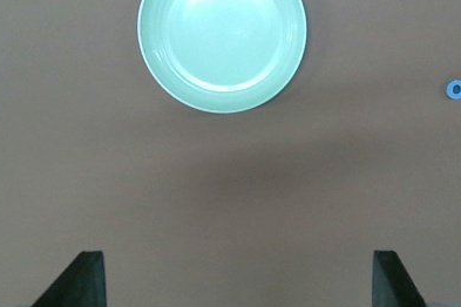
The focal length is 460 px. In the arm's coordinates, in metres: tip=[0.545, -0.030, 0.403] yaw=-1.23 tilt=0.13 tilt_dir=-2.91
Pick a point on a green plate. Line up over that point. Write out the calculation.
Green plate: at (222, 20)
Going straight down, the gripper lands at: (264, 69)
Offset right in the picture ≈ -0.050 m
Offset up in the picture ≈ 0.059 m
Picture right, in the arm's axes = (cos(yaw), sin(yaw)) = (cos(-1.23), sin(-1.23)) = (0.334, -0.942)
Picture up, in the arm's axes = (-sin(yaw), cos(yaw)) = (0.942, 0.334)
Move = offset right · picture right + offset up · picture up = -0.050 · (0.334, -0.942) + 0.059 · (0.942, 0.334) = (0.039, 0.067) m
New position = tip + move = (0.545, -0.030) + (0.039, 0.067) = (0.584, 0.037) m
Distance to move = √(0.039² + 0.067²) = 0.078 m
Lined up before moving (within 0.02 m)? 0.078 ≥ 0.02, so no
